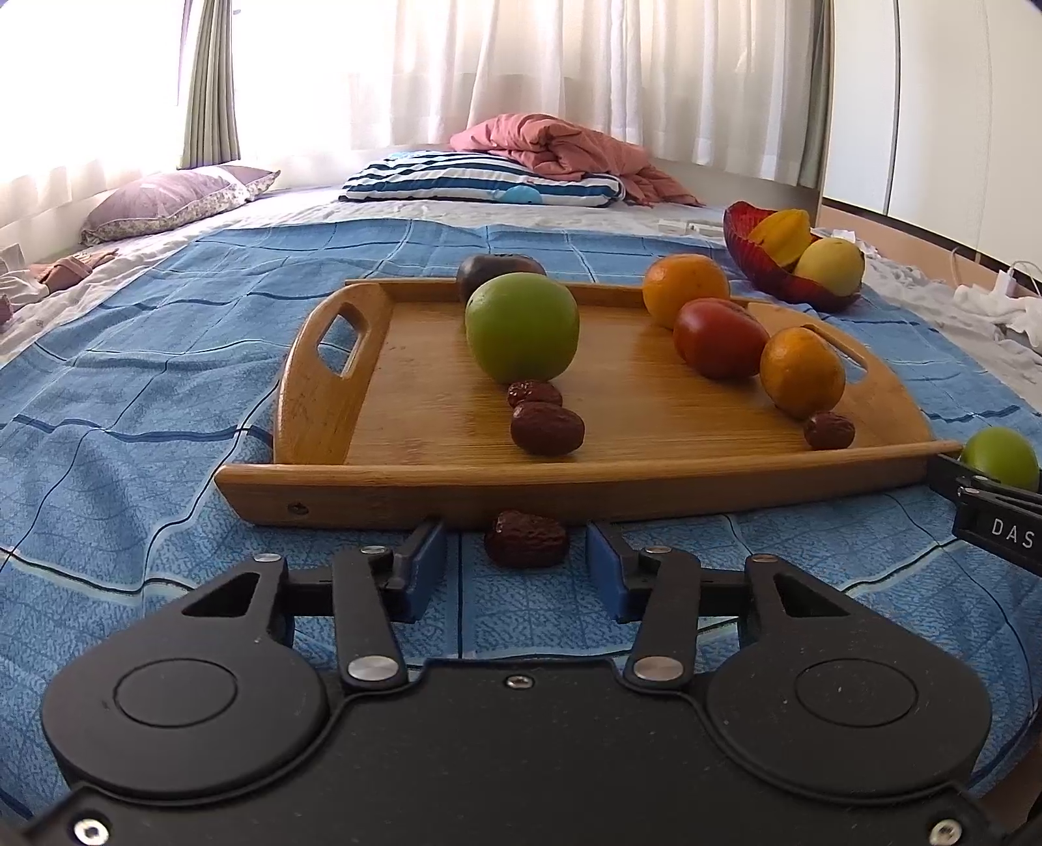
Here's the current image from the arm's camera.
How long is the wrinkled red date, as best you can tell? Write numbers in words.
three centimetres
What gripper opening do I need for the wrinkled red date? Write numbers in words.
two centimetres
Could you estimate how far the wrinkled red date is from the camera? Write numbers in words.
fifteen centimetres
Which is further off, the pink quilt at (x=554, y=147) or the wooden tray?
the pink quilt
